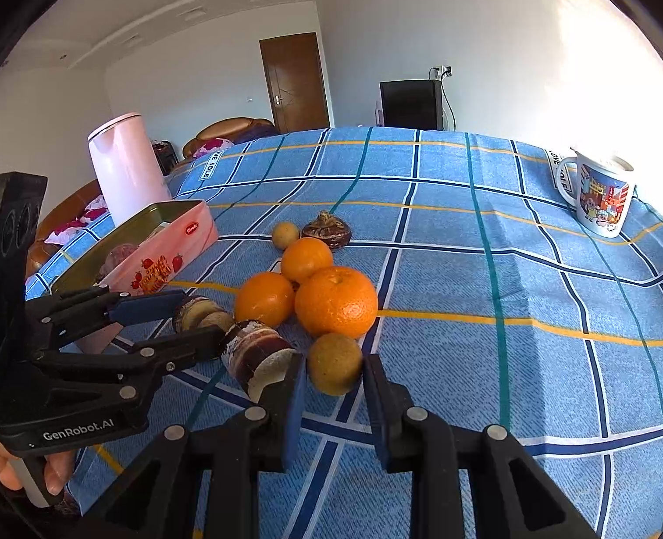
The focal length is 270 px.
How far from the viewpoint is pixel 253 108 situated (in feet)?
11.587

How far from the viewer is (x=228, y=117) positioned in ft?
11.420

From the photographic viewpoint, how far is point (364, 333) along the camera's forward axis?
143mm

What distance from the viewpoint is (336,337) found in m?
0.119

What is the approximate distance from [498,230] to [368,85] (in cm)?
287.3

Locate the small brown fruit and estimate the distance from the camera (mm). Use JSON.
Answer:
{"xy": [334, 362], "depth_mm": 109}

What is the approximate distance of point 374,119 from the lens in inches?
99.11

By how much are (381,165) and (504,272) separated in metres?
0.248

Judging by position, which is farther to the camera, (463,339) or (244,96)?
(244,96)

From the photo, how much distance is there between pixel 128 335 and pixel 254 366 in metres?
0.155

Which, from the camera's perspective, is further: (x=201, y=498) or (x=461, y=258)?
(x=461, y=258)

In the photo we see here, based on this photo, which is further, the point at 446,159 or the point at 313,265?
the point at 446,159

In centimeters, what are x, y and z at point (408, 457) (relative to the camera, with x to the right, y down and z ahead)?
(2.1, 5.1, 5.8)

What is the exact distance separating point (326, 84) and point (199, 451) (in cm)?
474.4

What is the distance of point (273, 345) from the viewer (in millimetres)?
120

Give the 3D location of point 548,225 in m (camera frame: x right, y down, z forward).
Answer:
(0.241, -0.056, 0.227)

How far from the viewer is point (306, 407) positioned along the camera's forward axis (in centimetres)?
12.1

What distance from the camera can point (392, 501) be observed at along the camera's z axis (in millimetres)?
77
